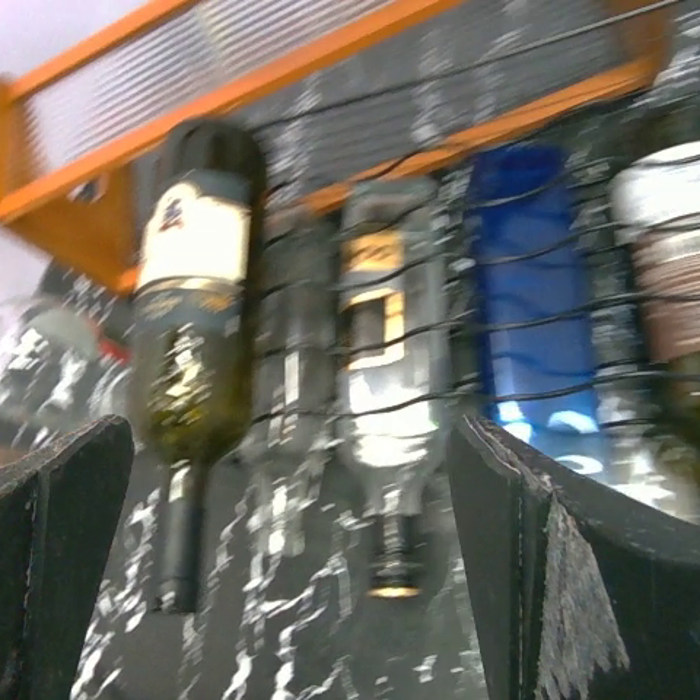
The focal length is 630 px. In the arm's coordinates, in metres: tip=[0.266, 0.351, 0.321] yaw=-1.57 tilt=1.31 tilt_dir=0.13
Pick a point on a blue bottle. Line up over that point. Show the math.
Blue bottle: at (538, 358)
Going straight down, the gripper lands at: (514, 552)
Error right in the image: about 0.039 m
Error up in the image: about 0.098 m
Image right, in the arm's axes = (cos(yaw), sin(yaw)) = (cos(-1.57), sin(-1.57)) = (0.001, -1.000)
Image up, in the arm's axes = (-sin(yaw), cos(yaw)) = (1.000, 0.001)
Move = error right * image right + error up * image up = 0.039 * (0.001, -1.000) + 0.098 * (1.000, 0.001) = (0.098, -0.039) m
Target = tip + move = (0.266, 0.351) + (0.098, -0.039) = (0.364, 0.312) m
Distance to move = sqrt(0.098^2 + (-0.039)^2) = 0.105 m
Lined up before the move (within 0.02 m)? 0.105 >= 0.02, so no
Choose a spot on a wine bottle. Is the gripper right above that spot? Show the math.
Wine bottle: at (196, 292)
Going straight down, the gripper lands at: (514, 552)
Error right in the image: about -0.125 m
Error up in the image: about 0.128 m
Image right, in the arm's axes = (cos(yaw), sin(yaw)) = (cos(-1.57), sin(-1.57)) = (0.001, -1.000)
Image up, in the arm's axes = (-sin(yaw), cos(yaw)) = (1.000, 0.001)
Move = error right * image right + error up * image up = -0.125 * (0.001, -1.000) + 0.128 * (1.000, 0.001) = (0.128, 0.125) m
Target = tip + move = (0.266, 0.351) + (0.128, 0.125) = (0.394, 0.476) m
Distance to move = sqrt(0.128^2 + 0.125^2) = 0.179 m
Lined up (within 0.02 m)? 0.179 >= 0.02, so no
